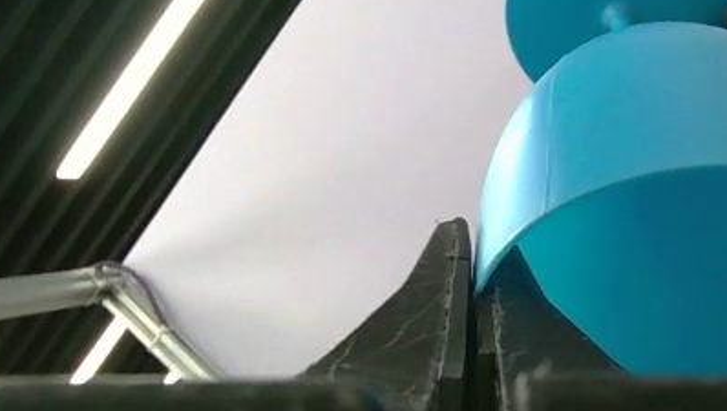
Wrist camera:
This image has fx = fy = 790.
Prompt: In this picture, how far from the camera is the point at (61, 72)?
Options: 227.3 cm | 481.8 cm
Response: 227.3 cm

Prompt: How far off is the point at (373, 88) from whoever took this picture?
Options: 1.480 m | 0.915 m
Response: 0.915 m

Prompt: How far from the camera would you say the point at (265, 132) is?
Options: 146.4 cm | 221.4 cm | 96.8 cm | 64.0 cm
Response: 96.8 cm

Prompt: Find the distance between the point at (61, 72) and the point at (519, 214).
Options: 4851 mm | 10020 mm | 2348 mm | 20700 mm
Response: 2348 mm

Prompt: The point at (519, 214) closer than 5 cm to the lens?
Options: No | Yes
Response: No

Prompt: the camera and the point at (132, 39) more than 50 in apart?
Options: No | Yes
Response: Yes

